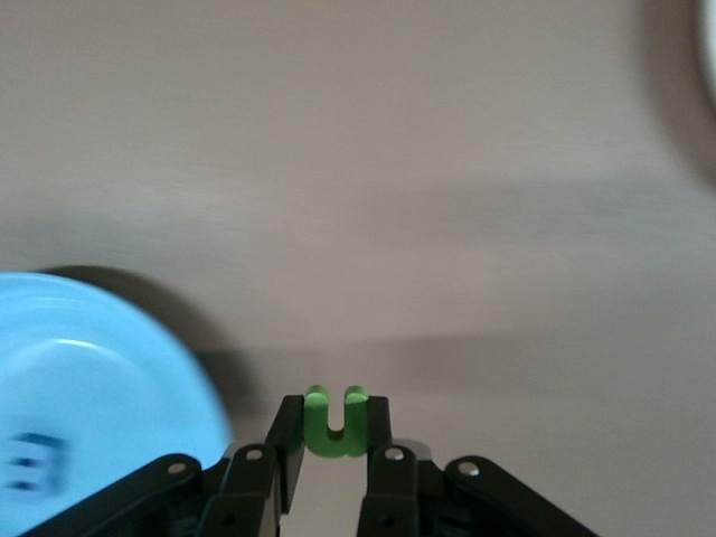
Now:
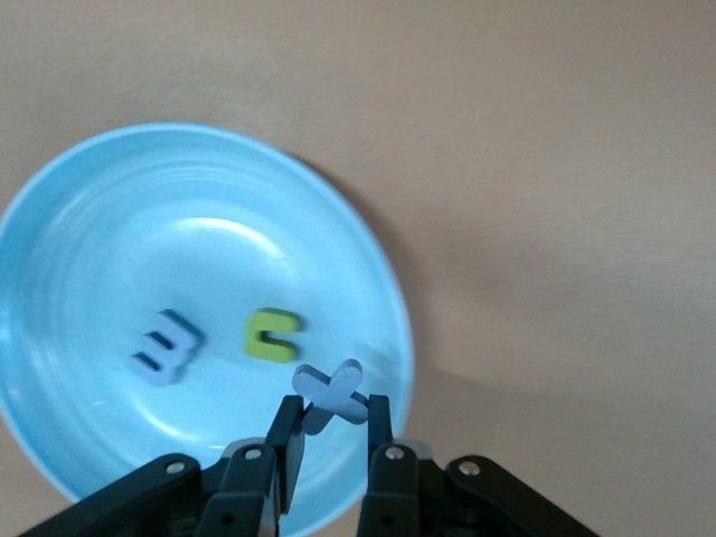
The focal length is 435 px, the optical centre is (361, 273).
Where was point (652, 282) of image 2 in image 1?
[384, 241]
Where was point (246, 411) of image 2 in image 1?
hidden
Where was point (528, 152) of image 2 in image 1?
[239, 186]
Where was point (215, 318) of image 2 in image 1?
[63, 423]
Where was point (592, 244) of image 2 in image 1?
[323, 233]
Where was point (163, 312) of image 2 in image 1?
[20, 437]
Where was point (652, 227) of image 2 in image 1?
[360, 200]
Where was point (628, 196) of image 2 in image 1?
[329, 185]
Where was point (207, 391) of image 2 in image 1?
[84, 488]
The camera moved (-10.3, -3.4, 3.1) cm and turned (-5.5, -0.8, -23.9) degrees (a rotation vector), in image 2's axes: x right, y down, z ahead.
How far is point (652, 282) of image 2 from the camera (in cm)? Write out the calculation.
Match in image 1: (384, 241)
Lens distortion: small
Corrected for the turn = (384, 241) rotated by (5.5, 0.8, 23.9) degrees = (410, 213)
Parallax in x = 410 - 652 = -242 px
Pixels from centre = 410 - 361 = 49 px
Depth = (focal length * move right - pixels from centre * move ahead) / parallax = (435 * (-10.3) - 49 * 3.1) / (-242) = (-4480.5 - 151.9) / (-242) = -4632.4 / (-242) = 19.1 cm
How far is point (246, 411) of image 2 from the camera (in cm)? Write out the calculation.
Match in image 1: hidden, so can't triangulate
Depth by eye: about 21.4 cm
